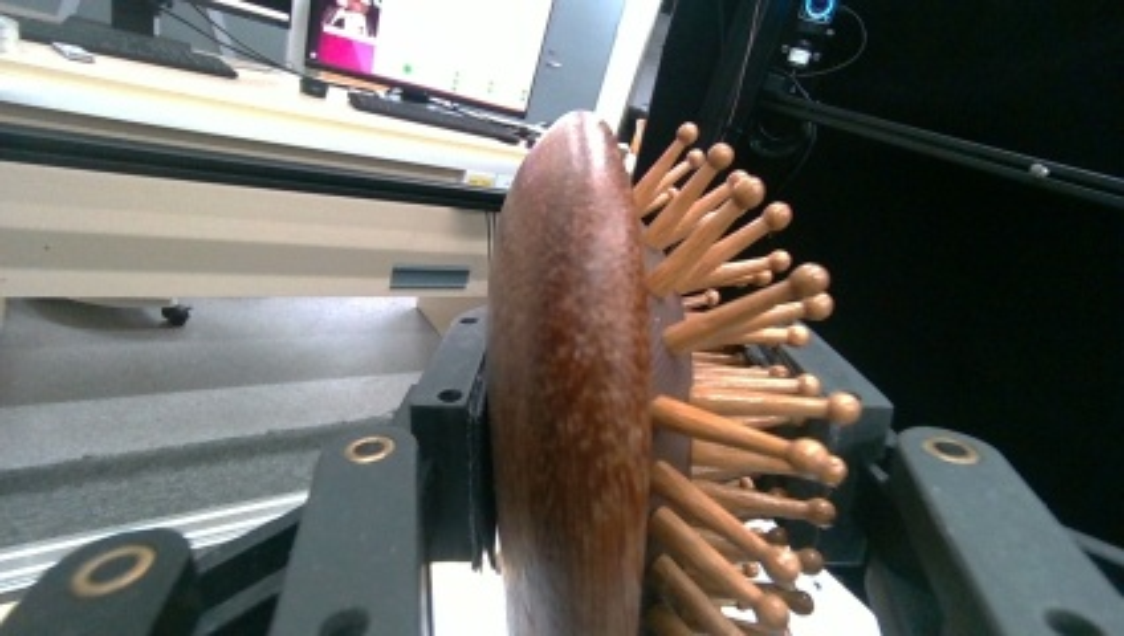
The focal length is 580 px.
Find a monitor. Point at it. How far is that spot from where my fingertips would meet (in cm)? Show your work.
Where the fingertips would meet: at (611, 356), depth: about 11.4 cm
Monitor: at (451, 49), depth: about 153.6 cm
Ahead = object depth - fingertip depth = 153.6 - 11.4 = 142.2 cm
Right of the fingertips: about -30.7 cm
Down from the fingertips: about -72.9 cm
Straight-line distance = sqrt(ahead^2 + right^2 + down^2) = sqrt(142.2^2 + (-30.7)^2 + (-72.9)^2) = 162.7 cm
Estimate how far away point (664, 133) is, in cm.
128.4
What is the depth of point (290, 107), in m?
1.154
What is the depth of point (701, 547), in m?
0.078
